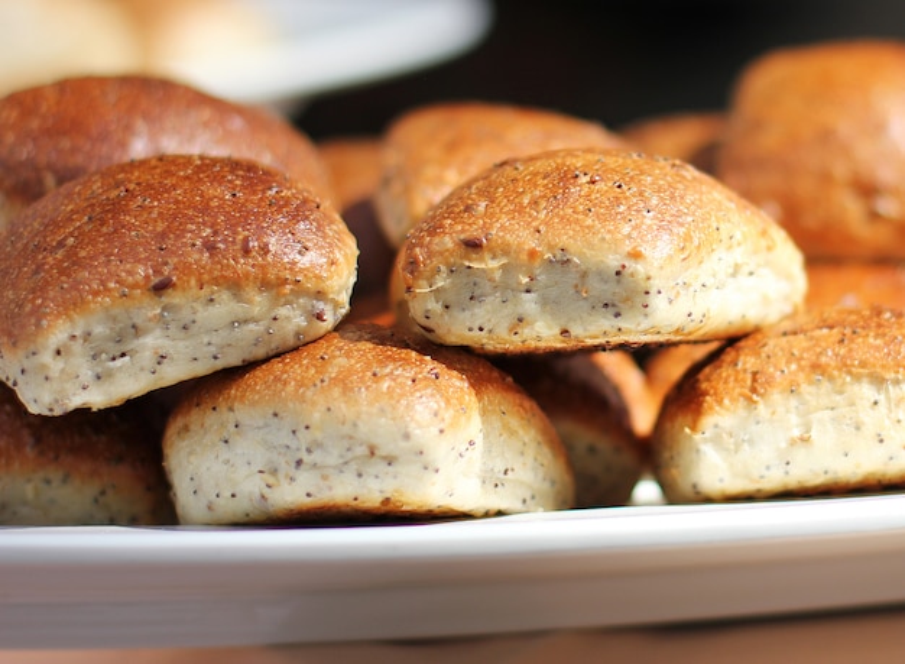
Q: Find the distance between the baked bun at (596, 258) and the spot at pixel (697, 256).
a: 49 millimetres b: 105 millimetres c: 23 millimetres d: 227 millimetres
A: c
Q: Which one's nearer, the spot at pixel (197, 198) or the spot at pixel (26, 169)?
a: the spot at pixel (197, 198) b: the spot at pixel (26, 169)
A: a
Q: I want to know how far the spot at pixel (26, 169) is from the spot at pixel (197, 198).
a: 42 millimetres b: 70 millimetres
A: b
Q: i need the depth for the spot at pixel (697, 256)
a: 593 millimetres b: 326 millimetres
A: b
